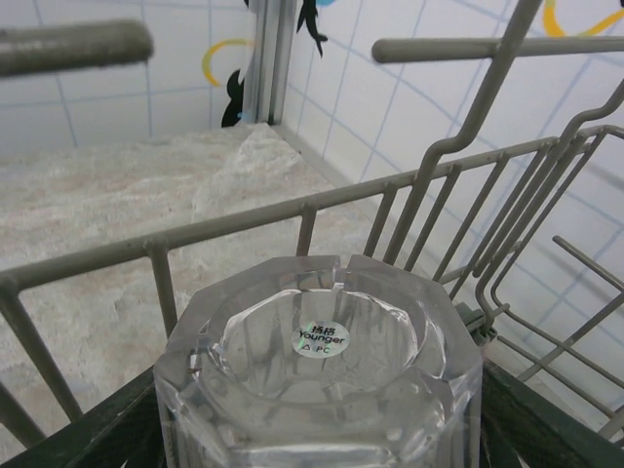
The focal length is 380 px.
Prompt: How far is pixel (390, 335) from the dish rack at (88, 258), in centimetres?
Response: 6.6 cm

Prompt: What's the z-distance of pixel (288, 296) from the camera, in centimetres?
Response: 10.0 cm

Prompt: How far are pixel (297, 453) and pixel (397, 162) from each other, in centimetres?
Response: 35.2 cm

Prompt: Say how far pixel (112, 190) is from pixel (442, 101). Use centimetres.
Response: 30.0 cm

